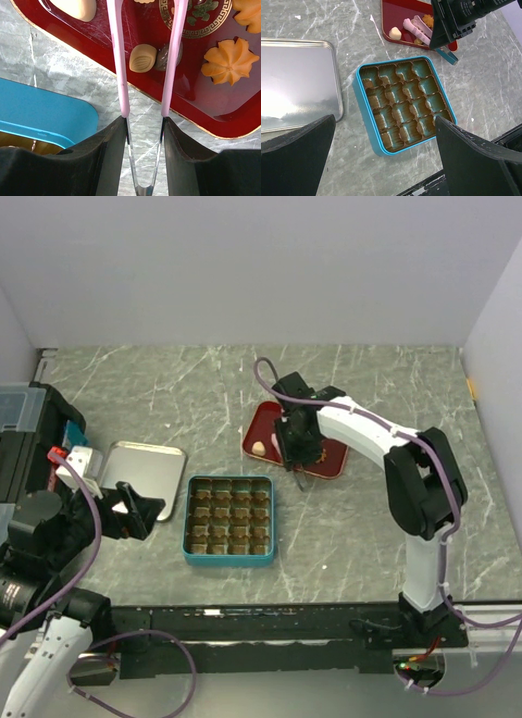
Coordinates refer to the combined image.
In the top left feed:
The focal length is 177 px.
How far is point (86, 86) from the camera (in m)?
0.183
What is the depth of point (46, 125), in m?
0.152
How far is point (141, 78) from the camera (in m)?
0.162
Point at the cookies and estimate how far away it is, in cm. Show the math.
Location: (228, 62)
Edge pixels: (217, 47), (240, 78)
Size in pixels = √((240 - 217)² + (78 - 47)²) = 39 px
True size ≈ 3.4 cm
Distance = focal length · true size / size in pixels = 177 · 3.4 / 39 = 15.4 cm
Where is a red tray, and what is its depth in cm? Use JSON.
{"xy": [260, 118], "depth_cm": 17.0}
